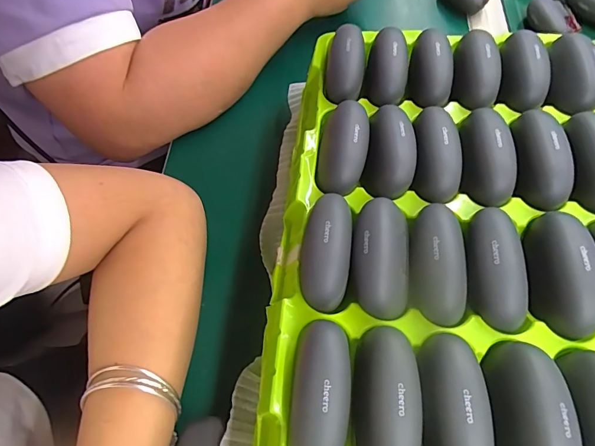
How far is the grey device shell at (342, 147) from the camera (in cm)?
25.5
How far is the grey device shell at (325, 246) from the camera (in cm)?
22.2
